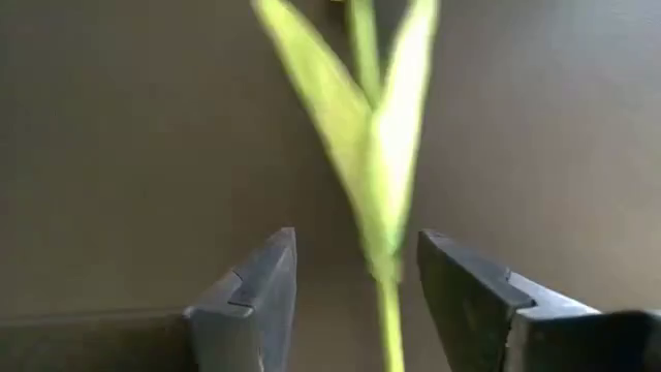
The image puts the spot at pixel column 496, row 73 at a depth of 117 mm.
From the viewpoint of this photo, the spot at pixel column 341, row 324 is 123 mm away.
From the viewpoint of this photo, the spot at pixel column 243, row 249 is 123 mm away.
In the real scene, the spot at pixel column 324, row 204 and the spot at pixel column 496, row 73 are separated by 76 mm, point to point.
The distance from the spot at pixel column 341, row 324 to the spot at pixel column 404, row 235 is 40 mm.
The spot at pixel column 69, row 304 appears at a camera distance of 127 mm.
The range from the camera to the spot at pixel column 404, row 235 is 120 mm.
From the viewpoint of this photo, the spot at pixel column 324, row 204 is 121 mm away.
